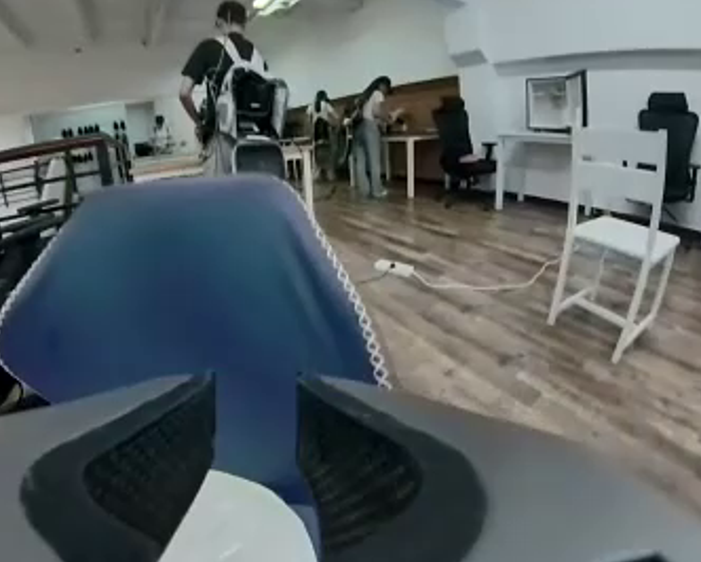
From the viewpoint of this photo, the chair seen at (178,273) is 22 cm away.
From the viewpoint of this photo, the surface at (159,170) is 123 cm away.
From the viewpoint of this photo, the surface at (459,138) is 259 cm away.
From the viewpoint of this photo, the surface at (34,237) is 58 cm away.
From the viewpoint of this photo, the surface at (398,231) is 209 cm away.
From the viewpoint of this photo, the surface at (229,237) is 23 cm away.
